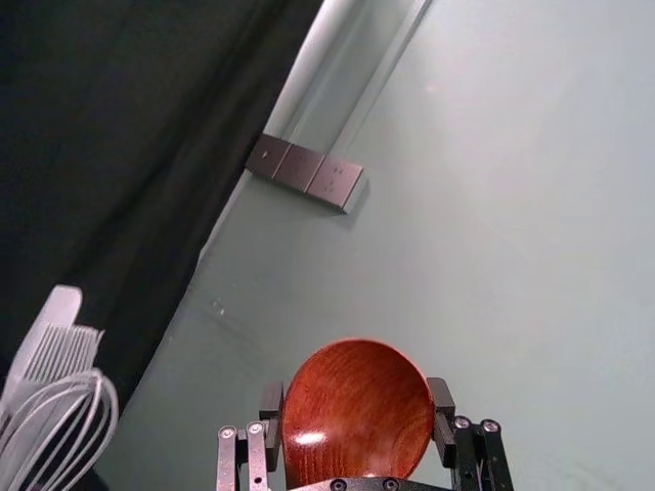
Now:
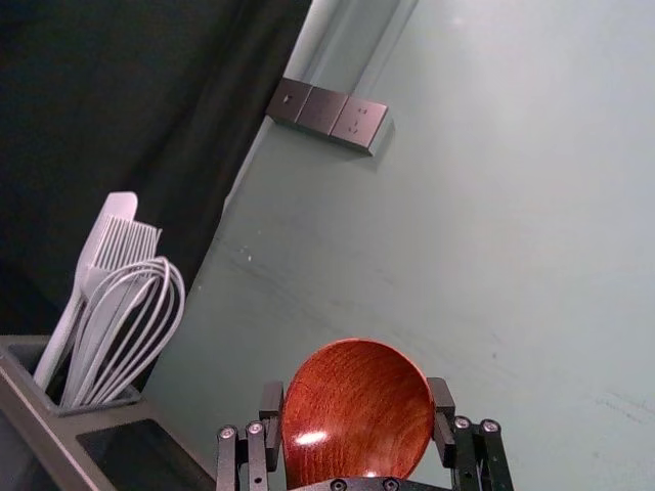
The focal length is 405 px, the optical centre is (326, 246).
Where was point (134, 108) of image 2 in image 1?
[111, 162]
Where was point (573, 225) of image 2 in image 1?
[540, 293]
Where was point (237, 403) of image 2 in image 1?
[202, 465]
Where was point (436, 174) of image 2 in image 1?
[408, 236]
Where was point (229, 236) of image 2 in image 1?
[203, 288]
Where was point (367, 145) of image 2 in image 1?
[342, 205]
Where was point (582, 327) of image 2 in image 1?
[550, 398]
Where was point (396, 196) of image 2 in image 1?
[369, 256]
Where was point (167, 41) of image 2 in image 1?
[148, 98]
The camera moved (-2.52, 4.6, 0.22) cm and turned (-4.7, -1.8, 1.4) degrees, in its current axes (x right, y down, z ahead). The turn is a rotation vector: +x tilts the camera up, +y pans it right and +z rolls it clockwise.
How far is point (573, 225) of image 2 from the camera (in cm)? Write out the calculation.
Same point in image 1: (540, 293)
Lens distortion: small
With the camera's turn undone = (540, 293) rotated by (4.7, 1.8, -1.4) degrees = (556, 255)
Shift in y = 255 - 225 = 30 px
Pixels from centre = 255 - 246 = 9 px
Depth = (focal length * move down - pixels from centre * move ahead) / shift = (405 * 4.6 - 9 * 0.22) / 30 = (1863 - 1.98) / 30 = 1861.02 / 30 = 62.0 cm
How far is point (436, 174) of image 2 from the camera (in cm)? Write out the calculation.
Same point in image 1: (408, 236)
Lens distortion: small
With the camera's turn undone = (408, 236) rotated by (4.7, 1.8, -1.4) degrees = (421, 200)
Shift in y = 200 - 174 = 26 px
Pixels from centre = 200 - 246 = -46 px
Depth = (focal length * move down - pixels from centre * move ahead) / shift = (405 * 4.6 - (-46) * 0.22) / 26 = (1863 - (-10.12)) / 26 = 1873.12 / 26 = 72.0 cm
